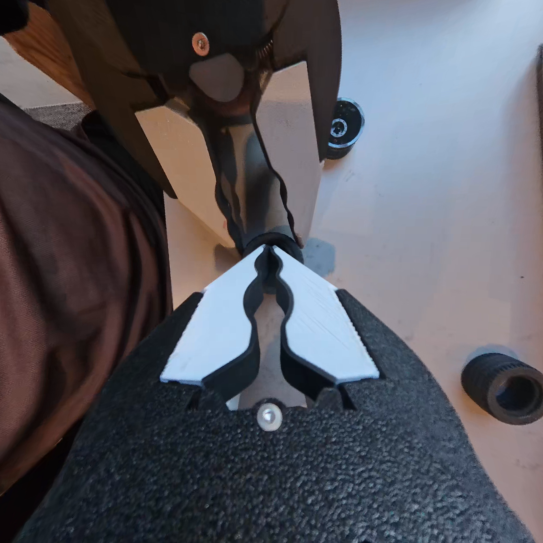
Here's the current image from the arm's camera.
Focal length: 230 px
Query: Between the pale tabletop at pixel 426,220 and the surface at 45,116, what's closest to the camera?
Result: the pale tabletop at pixel 426,220
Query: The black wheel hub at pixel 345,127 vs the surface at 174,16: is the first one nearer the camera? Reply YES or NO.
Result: NO
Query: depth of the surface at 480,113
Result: about 0.159 m
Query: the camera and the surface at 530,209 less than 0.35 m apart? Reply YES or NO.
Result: YES
